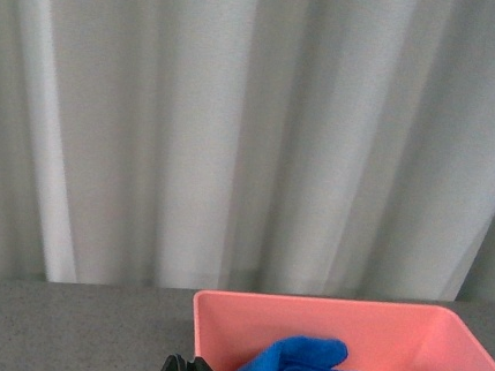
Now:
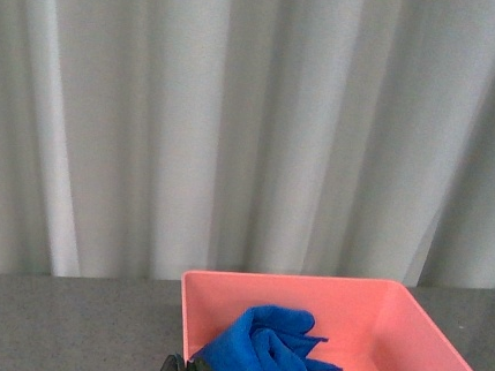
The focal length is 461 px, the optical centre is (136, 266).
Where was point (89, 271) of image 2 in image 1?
[87, 276]
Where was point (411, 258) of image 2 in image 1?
[452, 270]
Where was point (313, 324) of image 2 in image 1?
[345, 356]
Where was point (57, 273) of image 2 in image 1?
[50, 278]
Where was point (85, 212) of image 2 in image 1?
[83, 213]
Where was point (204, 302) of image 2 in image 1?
[221, 328]
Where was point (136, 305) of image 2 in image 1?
[139, 320]
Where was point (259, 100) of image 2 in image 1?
[286, 87]
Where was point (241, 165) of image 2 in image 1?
[263, 161]
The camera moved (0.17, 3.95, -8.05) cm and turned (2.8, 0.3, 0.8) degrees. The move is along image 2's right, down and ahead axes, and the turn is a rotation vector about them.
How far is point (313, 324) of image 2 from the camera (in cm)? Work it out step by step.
Same point in image 1: (345, 356)
Lens distortion: small
With the camera's turn undone = (345, 356) rotated by (-2.8, -0.3, -0.8) degrees = (346, 376)
Disparity in y = 376 − 324 = 52 px
Pixels from centre = 376 − 266 = 110 px
Depth = (focal length × move down − pixels from centre × move ahead) / disparity = (461 × 3.95 − 110 × (-8.05)) / 52 = (1820.95 − (-885.5)) / 52 = 2706.45 / 52 = 52.0 cm
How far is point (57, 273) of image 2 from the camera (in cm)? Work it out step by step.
Same point in image 1: (50, 278)
Lens distortion: small
With the camera's turn undone = (50, 278) rotated by (-2.8, -0.3, -0.8) degrees = (48, 302)
Disparity in y = 302 − 273 = 29 px
Pixels from centre = 302 − 266 = 36 px
Depth = (focal length × move down − pixels from centre × move ahead) / disparity = (461 × 3.95 − 36 × (-8.05)) / 29 = (1820.95 − (-289.8)) / 29 = 2110.75 / 29 = 72.8 cm
